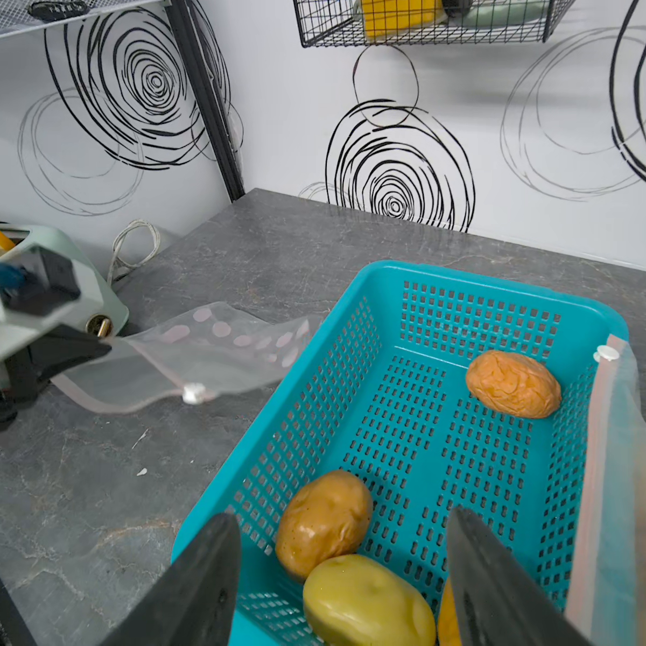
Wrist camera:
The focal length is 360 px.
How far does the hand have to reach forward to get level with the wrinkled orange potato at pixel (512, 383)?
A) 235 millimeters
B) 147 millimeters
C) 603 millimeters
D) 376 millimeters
A

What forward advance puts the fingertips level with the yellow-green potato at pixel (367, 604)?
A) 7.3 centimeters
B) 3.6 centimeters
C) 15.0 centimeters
A

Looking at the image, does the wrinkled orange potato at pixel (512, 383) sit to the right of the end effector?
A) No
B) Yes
B

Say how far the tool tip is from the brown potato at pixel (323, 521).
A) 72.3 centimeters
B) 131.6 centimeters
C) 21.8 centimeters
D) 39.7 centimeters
C

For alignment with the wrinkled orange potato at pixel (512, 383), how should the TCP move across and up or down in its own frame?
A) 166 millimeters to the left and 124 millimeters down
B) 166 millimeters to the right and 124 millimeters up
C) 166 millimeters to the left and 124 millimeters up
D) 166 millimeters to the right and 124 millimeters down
D

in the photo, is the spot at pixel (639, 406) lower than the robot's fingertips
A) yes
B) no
B

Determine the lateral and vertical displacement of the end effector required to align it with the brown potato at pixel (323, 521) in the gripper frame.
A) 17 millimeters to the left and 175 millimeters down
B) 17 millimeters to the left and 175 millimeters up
A

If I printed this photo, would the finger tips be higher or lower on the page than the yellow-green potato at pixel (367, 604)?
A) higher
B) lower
A

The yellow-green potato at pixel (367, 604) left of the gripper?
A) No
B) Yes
A

